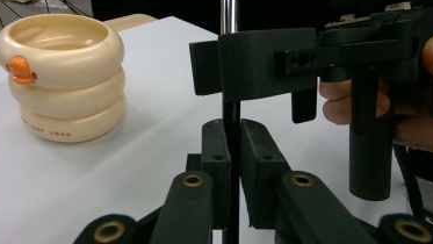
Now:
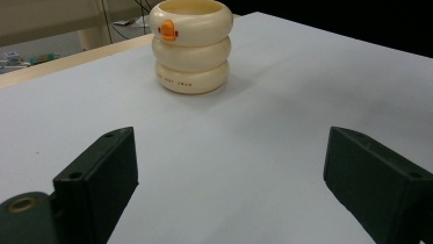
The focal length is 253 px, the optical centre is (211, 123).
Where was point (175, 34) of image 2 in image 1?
[33, 76]
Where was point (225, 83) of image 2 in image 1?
[122, 121]
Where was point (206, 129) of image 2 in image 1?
[86, 199]
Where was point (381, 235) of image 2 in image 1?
on the gripper
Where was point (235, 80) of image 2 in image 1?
[135, 116]
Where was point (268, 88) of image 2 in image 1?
[174, 127]
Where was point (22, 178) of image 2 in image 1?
out of view
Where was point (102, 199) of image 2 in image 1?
on the gripper
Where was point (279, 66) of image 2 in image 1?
[189, 94]
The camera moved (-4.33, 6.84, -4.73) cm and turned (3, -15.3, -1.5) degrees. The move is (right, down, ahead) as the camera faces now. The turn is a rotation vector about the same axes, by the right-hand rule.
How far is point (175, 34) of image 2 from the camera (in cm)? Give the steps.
Match in image 1: (33, 76)
Lens distortion: small
Corrected for the turn = (33, 76) rotated by (-3, 15.3, 1.5) degrees = (122, 92)
Shift in y = 92 − 34 = 58 px
Pixels from centre = 92 − 123 = -31 px
Depth = (focal length × move down − pixels from centre × move ahead) / shift = (253 × 6.84 − (-31) × (-4.73)) / 58 = (1730.52 − 146.63) / 58 = 1583.89 / 58 = 27.3 cm
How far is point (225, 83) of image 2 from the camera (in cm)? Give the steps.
Match in image 1: (122, 121)
Lens distortion: small
Corrected for the turn = (122, 121) rotated by (-3, 15.3, 1.5) degrees = (193, 133)
Shift in y = 133 − 83 = 50 px
Pixels from centre = 133 − 123 = 10 px
Depth = (focal length × move down − pixels from centre × move ahead) / shift = (253 × 6.84 − 10 × (-4.73)) / 50 = (1730.52 − (-47.3)) / 50 = 1777.82 / 50 = 35.6 cm
